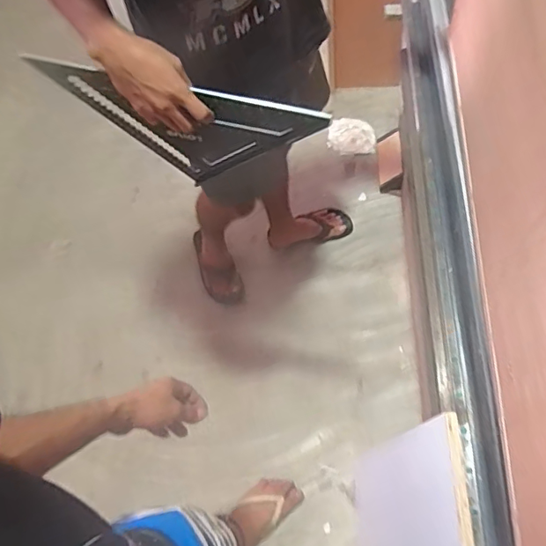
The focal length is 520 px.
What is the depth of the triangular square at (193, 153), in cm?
79.0
